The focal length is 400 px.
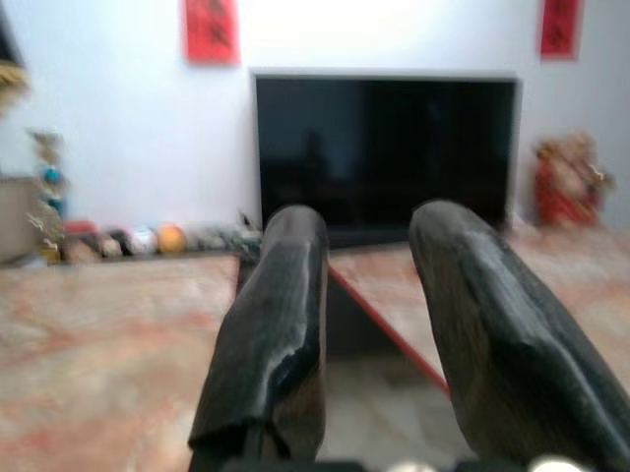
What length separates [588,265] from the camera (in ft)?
2.751

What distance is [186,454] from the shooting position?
354 mm

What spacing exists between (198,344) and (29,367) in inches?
8.21

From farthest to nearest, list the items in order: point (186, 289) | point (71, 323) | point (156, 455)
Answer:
point (186, 289)
point (71, 323)
point (156, 455)

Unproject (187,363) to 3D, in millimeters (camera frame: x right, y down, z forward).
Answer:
(-160, 165, 507)

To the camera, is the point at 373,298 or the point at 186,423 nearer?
the point at 186,423

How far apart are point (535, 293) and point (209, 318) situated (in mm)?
626

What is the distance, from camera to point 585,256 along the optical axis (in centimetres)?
90.6

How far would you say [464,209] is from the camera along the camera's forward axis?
0.089 m

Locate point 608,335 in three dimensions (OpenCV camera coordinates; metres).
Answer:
(0.410, 0.140, 0.544)

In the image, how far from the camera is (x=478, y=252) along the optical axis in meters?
0.071

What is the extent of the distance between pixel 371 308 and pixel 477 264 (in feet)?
2.031

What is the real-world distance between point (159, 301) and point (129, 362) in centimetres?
22.4

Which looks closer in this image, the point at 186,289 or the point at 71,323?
the point at 71,323

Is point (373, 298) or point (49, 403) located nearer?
point (49, 403)

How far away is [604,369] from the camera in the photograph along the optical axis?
67mm

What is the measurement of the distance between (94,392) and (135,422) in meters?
0.086

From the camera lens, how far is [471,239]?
7.5 cm

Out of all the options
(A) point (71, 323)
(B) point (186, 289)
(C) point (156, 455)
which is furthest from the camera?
(B) point (186, 289)

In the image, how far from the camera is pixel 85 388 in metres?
0.456

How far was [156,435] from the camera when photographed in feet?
1.246

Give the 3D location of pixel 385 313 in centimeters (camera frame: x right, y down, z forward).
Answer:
(11.8, 12.8, 64.5)

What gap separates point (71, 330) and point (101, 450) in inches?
11.97
